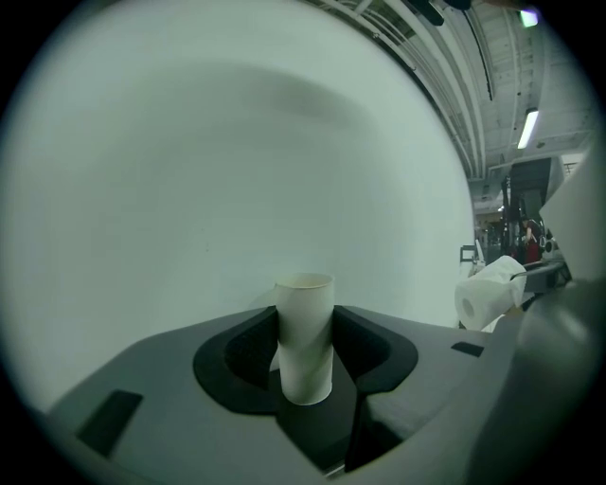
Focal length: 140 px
**Question:** Report the point-to-point distance between the empty cardboard tube at pixel (306,334) and the spot at pixel (177,261). In inches, please.
**Answer:** Roughly 4.3 inches.

**Question:** The spot at pixel (177,240) is how far from the spot at pixel (222,243)? In inches, please.
**Answer:** The distance is about 1.4 inches.

**Question:** How far into the scene is the empty cardboard tube at pixel (306,334), counting from the camera? In inches, please.
**Answer:** 3.4 inches.

**Question:** How much farther than the spot at pixel (177,240) is the spot at pixel (303,118) from the camera? In inches, please.
**Answer:** Approximately 2.0 inches.

**Question:** Could you estimate how much farther the spot at pixel (354,241) is from the camera than the spot at pixel (254,222)? In inches, please.
**Answer:** It's 2.1 inches farther away.

**Question:** how far away is the spot at pixel (354,241) from the spot at pixel (303,118)
In inches, please.
**Answer:** roughly 6.3 inches

**Question:** What distance is the spot at pixel (222,243) from the camera at? In inches, please.
**Answer:** The depth is 4.1 inches.

